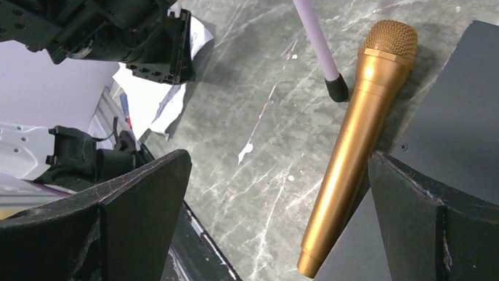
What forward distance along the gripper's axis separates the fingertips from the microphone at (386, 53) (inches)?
4.7 in
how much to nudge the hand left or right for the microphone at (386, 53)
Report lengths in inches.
3.2 in to the right
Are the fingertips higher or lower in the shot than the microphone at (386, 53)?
lower
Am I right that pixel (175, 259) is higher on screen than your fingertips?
no
